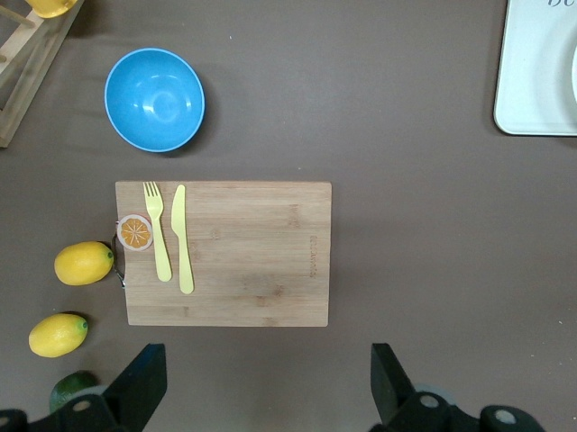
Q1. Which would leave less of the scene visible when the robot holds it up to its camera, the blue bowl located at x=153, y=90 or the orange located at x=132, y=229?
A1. the blue bowl

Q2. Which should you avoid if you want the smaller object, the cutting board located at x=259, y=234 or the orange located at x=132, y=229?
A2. the cutting board

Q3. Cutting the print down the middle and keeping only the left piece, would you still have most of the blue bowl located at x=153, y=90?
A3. yes

